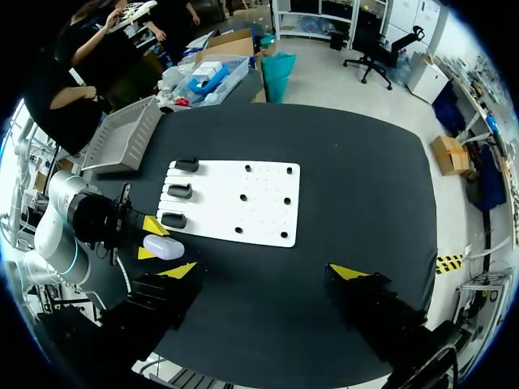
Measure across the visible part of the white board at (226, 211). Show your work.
True size: about 15.6 cm
Opposite edges: (225, 239), (230, 161)
Size in the image = sqrt((230 - 225)^2 + (239 - 161)^2) = 78 px
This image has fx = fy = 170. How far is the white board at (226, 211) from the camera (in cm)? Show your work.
Depth = focal length * true size / size in the image = 170 * 15.6 / 78 = 34.0 cm
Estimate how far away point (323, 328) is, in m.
0.245
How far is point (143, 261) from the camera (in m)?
0.317
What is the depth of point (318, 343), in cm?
23.7
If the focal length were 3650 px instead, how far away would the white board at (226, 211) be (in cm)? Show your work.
Depth = focal length * true size / size in the image = 3650 * 15.6 / 78 = 730.0 cm
